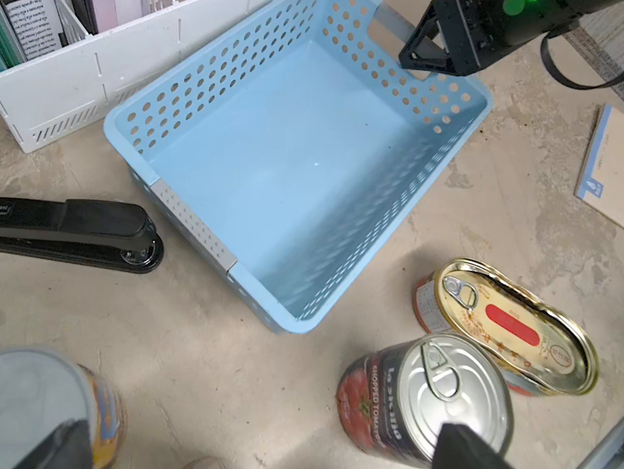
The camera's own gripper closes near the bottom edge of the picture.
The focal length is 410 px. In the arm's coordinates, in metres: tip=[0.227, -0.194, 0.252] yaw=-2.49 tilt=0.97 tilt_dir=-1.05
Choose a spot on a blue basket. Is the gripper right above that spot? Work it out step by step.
Blue basket: pixel (288, 144)
Spot straight below the gripper: (209, 443)
Error right in the image ≈ 0.064 m
Error up in the image ≈ 0.253 m
Image right, in the arm's axes = (cos(yaw), sin(yaw)) = (cos(-2.49), sin(-2.49)) = (-0.795, -0.606)
Image up, in the arm's axes = (-sin(yaw), cos(yaw)) = (0.606, -0.795)
Move = error right * image right + error up * image up = 0.064 * (-0.795, -0.606) + 0.253 * (0.606, -0.795) = (0.102, -0.240) m
Target = tip + move = (0.227, -0.194) + (0.102, -0.240) = (0.329, -0.434) m
Distance to move = sqrt(0.102^2 + (-0.240)^2) = 0.261 m
Lined up (within 0.02 m)? 0.261 >= 0.02, so no
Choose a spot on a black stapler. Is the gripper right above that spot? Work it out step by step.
Black stapler: pixel (101, 233)
Spot straight below the gripper: (209, 443)
Error right in the image ≈ -0.088 m
Error up in the image ≈ 0.125 m
Image right, in the arm's axes = (cos(yaw), sin(yaw)) = (cos(-2.49), sin(-2.49)) = (-0.795, -0.606)
Image up, in the arm's axes = (-sin(yaw), cos(yaw)) = (0.606, -0.795)
Move = error right * image right + error up * image up = -0.088 * (-0.795, -0.606) + 0.125 * (0.606, -0.795) = (0.146, -0.046) m
Target = tip + move = (0.227, -0.194) + (0.146, -0.046) = (0.373, -0.240) m
Distance to move = sqrt(0.146^2 + (-0.046)^2) = 0.153 m
Lined up (within 0.02 m)? 0.153 >= 0.02, so no
